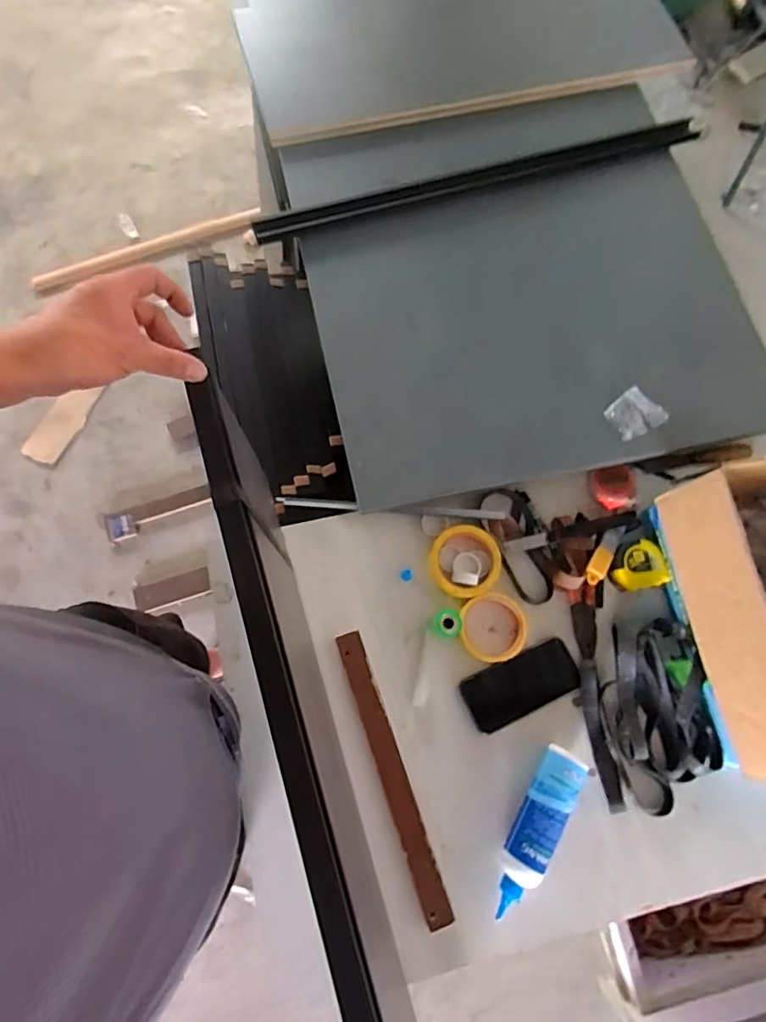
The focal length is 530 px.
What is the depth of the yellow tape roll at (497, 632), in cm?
73.2
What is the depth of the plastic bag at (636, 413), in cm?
77.7
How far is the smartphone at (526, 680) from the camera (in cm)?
71.8
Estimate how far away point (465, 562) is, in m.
0.744
